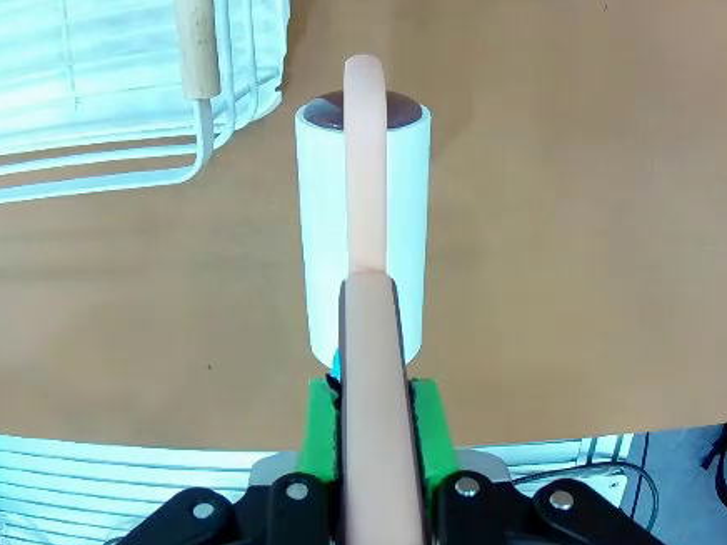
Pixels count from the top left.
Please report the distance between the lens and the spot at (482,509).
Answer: About 99 millimeters.
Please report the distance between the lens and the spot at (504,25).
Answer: About 317 millimeters.
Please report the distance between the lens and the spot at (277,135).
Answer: About 353 millimeters.
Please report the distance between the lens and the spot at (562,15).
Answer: About 311 millimeters.
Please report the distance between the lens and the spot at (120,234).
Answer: About 386 millimeters.
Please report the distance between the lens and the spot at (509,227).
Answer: About 374 millimeters.
